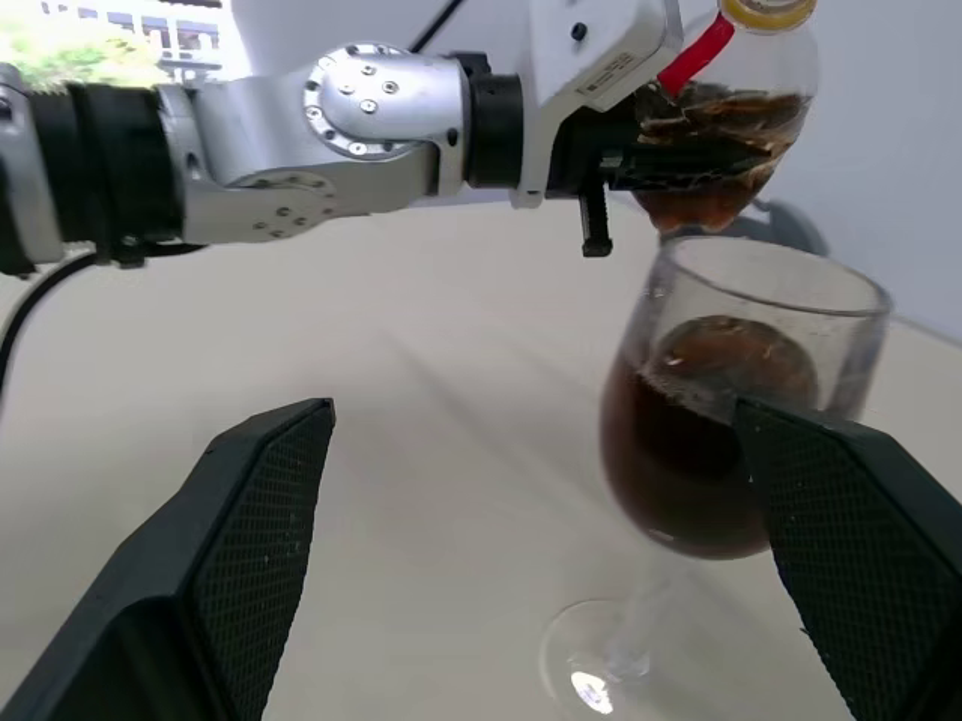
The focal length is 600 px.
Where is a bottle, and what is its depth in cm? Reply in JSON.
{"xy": [699, 179], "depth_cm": 26.4}
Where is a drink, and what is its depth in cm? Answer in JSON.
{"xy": [729, 135], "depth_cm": 24.5}
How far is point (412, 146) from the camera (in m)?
0.23
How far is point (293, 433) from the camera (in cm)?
8.3
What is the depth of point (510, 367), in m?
0.44
